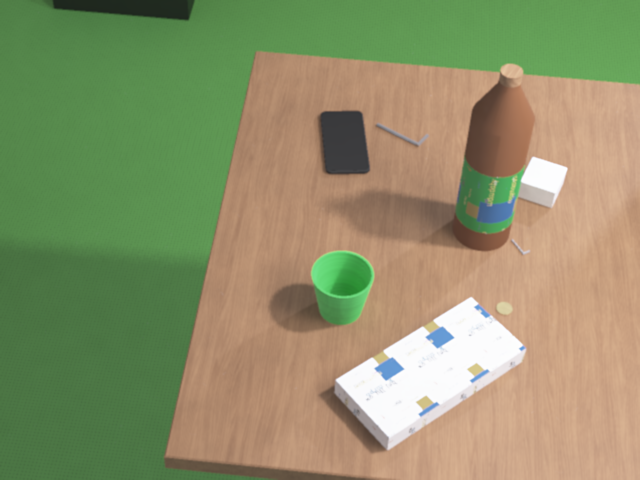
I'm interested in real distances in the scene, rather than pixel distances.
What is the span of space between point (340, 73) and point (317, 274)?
52.4 centimetres

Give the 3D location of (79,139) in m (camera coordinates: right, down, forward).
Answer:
(-0.679, -0.284, 3.226)

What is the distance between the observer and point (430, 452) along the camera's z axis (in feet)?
4.870

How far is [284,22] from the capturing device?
142.68 inches

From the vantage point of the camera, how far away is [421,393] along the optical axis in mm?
1509

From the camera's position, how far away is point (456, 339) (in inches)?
61.90

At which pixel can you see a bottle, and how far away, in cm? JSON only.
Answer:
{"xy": [493, 163], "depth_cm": 159.5}

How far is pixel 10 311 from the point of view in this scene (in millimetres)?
2799

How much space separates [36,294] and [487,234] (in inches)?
58.71

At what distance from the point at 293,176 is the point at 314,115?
0.500 feet

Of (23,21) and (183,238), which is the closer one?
(183,238)

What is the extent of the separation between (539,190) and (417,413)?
1.549 feet

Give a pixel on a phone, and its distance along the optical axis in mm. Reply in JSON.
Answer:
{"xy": [344, 142], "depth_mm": 1872}

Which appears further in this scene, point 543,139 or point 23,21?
point 23,21

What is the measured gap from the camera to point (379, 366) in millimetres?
1537

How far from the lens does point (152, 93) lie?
3.371 metres

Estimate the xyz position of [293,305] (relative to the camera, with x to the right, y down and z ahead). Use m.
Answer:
(-0.038, 0.094, 1.645)

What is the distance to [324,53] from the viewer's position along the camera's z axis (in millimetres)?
3523
